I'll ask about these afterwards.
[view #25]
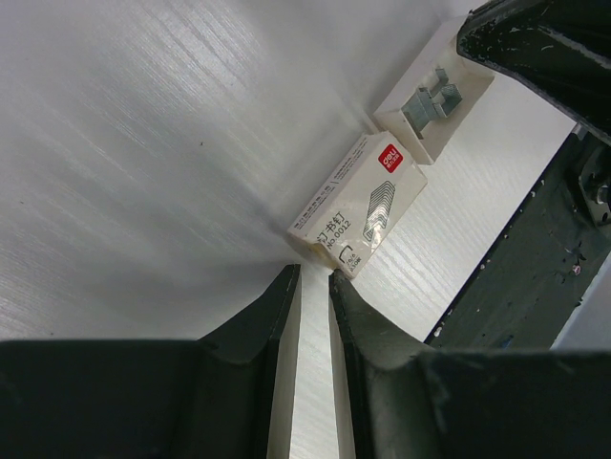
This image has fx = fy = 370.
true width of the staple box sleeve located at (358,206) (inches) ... 1.3
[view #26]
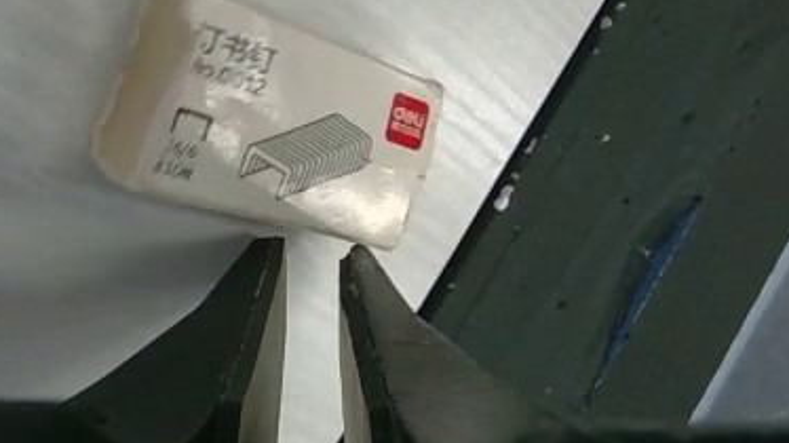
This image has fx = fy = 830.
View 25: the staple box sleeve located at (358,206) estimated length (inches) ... 2.1
